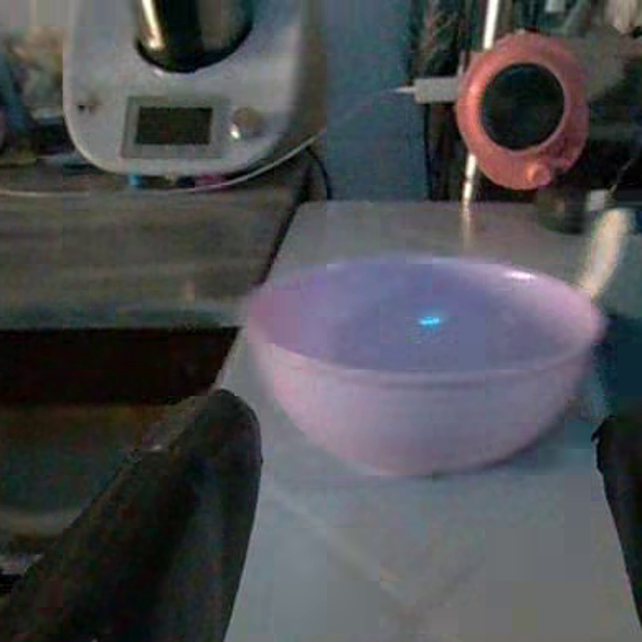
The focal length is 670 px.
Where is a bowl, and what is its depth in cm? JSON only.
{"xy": [484, 383], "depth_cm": 20.8}
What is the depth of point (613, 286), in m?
0.26
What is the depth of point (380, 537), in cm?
22.6
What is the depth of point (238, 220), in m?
0.64
